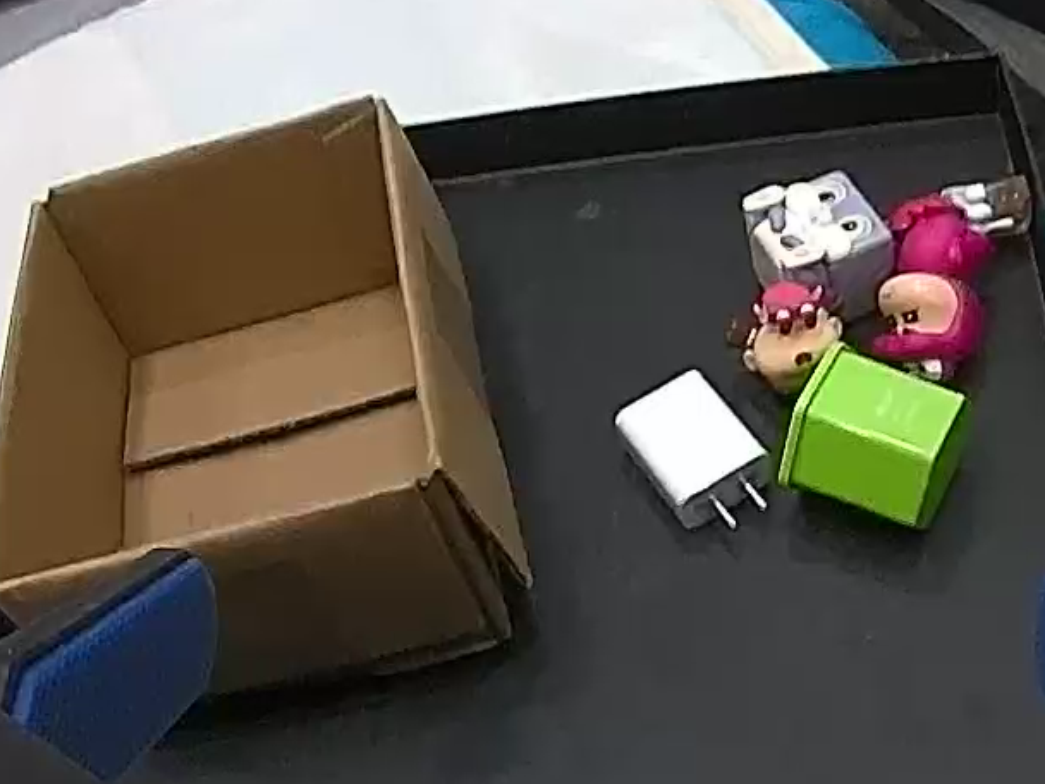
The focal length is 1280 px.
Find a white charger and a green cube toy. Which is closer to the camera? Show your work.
White charger: pixel (686, 441), depth ≈ 44.9 cm
Green cube toy: pixel (877, 441), depth ≈ 40.1 cm
Comparison: 40.1 < 44.9
Closer to the camera: green cube toy
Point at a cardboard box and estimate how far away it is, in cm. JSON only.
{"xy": [238, 348], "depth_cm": 53.6}
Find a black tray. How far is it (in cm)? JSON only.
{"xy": [801, 705], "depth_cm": 39.1}
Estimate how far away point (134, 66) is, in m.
0.74
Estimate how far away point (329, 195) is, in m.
0.51
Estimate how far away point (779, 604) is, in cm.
41.8
